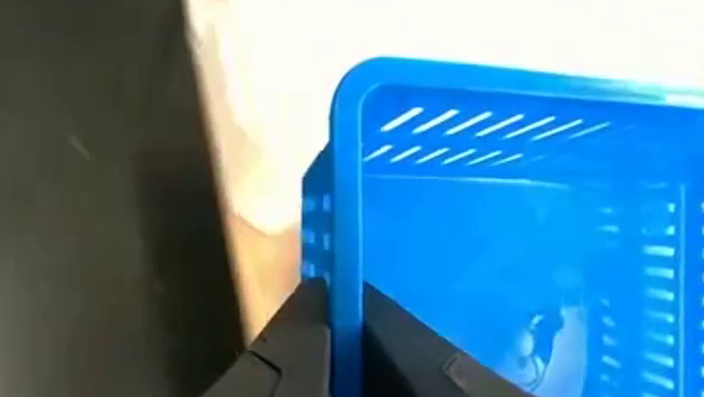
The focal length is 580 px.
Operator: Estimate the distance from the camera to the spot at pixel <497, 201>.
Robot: 8.0 inches
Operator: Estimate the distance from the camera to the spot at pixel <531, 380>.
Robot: 7.7 inches
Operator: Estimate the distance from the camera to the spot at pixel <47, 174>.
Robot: 15.3 inches
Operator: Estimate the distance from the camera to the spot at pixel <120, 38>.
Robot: 17.5 inches
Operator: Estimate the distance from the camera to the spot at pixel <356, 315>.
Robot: 3.5 inches
